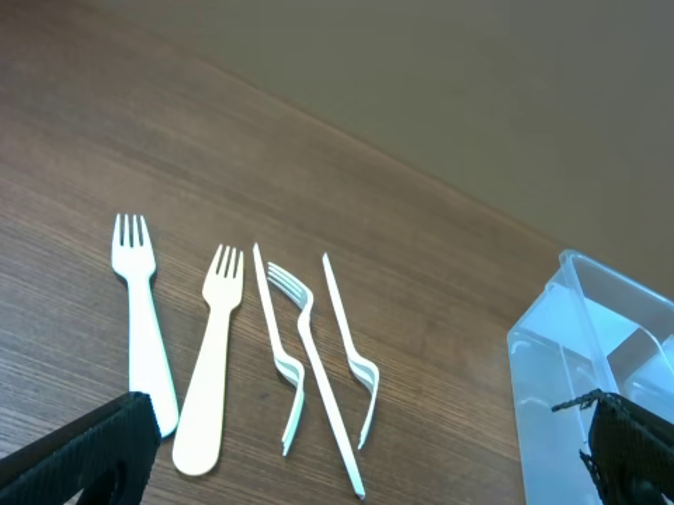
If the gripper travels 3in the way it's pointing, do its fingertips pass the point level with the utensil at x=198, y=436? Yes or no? No.
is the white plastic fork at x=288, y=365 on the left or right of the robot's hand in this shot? left
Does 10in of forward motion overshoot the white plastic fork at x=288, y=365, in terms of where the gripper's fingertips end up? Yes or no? Yes.
